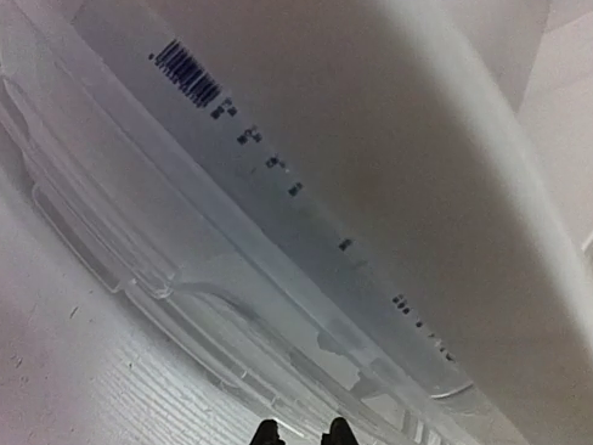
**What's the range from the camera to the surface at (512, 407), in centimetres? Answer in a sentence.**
Relative to the camera, the surface at (512, 407) sits at a depth of 6.9 centimetres.

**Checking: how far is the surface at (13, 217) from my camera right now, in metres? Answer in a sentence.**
The surface at (13, 217) appears at a camera distance of 0.193 metres.

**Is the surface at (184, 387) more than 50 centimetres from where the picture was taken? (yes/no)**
no

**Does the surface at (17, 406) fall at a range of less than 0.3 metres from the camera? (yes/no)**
yes

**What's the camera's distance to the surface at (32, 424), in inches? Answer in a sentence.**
Seen from the camera, the surface at (32, 424) lies at a depth of 6.8 inches.

